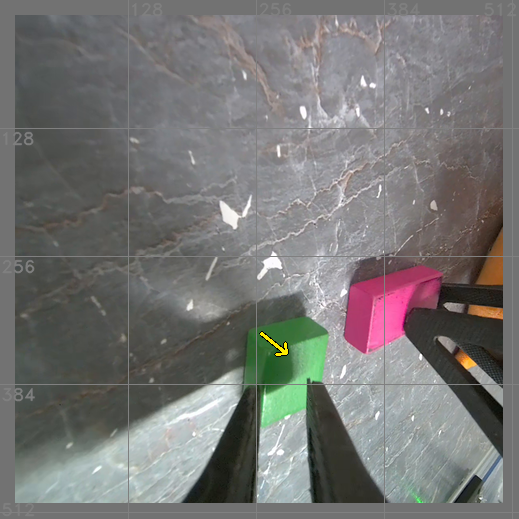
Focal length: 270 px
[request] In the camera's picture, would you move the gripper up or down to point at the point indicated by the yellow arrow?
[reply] Up
